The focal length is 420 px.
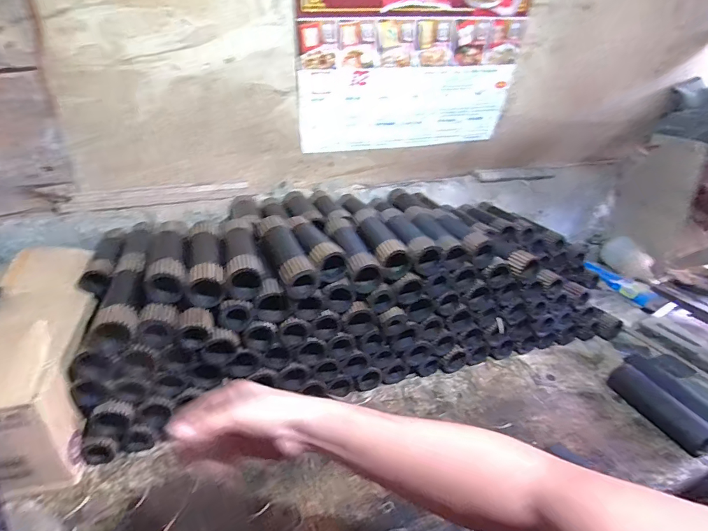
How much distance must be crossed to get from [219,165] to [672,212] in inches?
47.49

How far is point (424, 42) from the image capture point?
838 mm

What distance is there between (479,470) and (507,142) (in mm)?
905

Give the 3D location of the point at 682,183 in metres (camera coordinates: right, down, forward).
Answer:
(0.832, -0.208, 1.063)

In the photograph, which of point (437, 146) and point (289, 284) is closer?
point (289, 284)

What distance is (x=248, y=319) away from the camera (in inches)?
25.20

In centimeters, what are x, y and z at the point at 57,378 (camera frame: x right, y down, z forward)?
(-40.2, 15.4, 57.0)

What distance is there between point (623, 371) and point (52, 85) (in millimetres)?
1135

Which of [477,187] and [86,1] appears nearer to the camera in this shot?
[86,1]

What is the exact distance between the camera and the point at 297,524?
22.82 inches

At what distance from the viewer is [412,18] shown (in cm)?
80.5

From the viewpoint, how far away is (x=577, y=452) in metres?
0.689

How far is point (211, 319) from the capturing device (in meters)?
0.631

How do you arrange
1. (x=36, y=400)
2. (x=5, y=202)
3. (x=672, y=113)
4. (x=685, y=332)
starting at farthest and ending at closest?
1. (x=672, y=113)
2. (x=685, y=332)
3. (x=5, y=202)
4. (x=36, y=400)

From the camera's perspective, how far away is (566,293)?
87.4cm

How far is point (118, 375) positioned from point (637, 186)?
138.6cm

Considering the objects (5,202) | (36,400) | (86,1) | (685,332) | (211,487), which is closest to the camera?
(36,400)

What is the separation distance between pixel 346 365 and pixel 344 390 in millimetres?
55

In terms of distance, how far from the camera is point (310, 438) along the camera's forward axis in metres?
0.422

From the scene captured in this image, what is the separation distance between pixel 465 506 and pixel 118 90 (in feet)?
2.791

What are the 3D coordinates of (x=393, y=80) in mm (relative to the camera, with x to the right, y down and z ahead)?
(81, -383, 872)

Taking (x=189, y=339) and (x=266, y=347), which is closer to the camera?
(x=189, y=339)

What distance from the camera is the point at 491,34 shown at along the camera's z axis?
0.845 metres
